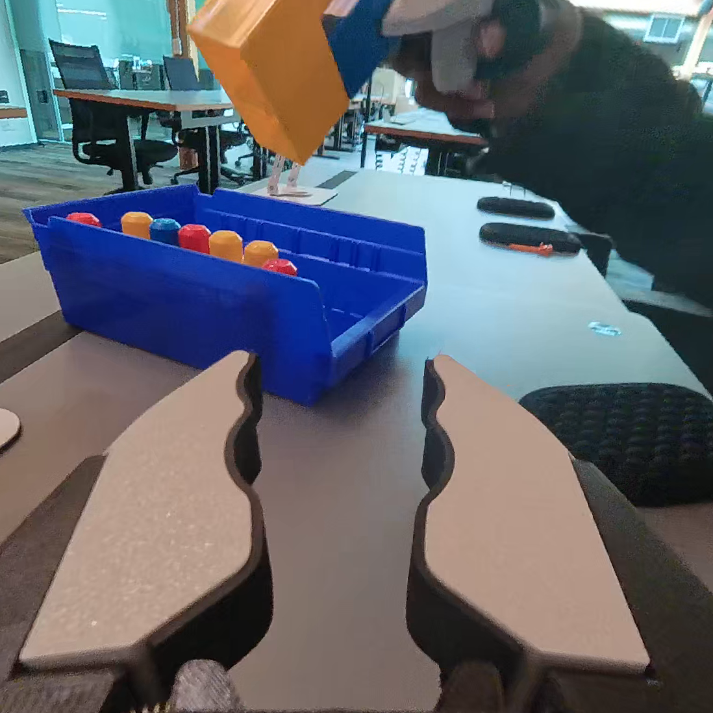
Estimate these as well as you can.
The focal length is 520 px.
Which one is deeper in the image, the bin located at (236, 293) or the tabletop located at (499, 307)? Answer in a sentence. The farther one is the tabletop.
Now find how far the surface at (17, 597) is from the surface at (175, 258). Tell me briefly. Just about 34.3cm.
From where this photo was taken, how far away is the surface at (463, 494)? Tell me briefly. Depth: 8.4cm.
